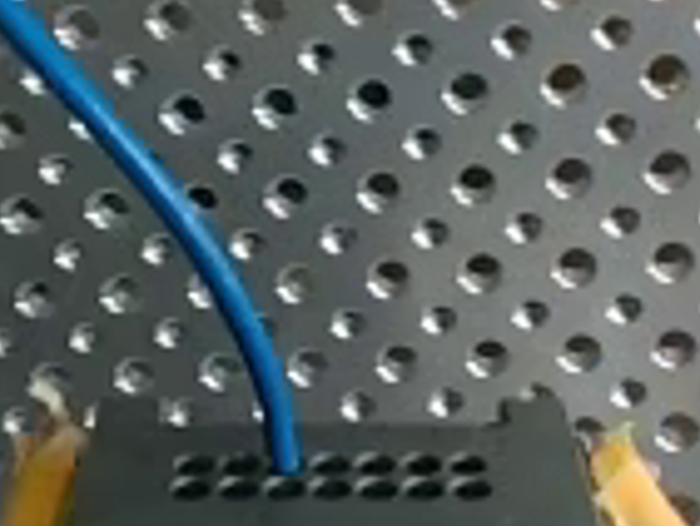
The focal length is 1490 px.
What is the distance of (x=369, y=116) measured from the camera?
316 mm

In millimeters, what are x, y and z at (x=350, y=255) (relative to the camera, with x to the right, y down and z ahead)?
(0, -2, 325)

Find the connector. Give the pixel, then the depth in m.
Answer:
[335,523], 0.112 m

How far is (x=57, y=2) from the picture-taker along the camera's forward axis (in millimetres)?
311

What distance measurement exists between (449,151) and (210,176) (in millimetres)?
52

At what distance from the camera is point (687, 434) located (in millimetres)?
337

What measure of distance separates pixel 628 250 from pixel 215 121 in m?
0.09

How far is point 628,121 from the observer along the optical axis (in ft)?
1.03

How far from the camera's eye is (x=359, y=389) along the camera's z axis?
336 millimetres

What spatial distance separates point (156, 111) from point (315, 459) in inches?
8.14

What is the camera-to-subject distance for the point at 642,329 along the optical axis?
326mm

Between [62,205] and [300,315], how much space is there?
0.06 meters

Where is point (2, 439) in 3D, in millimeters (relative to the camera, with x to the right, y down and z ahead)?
(-82, 42, 349)

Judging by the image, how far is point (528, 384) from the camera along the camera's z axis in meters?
0.33

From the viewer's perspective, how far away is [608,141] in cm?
31.2
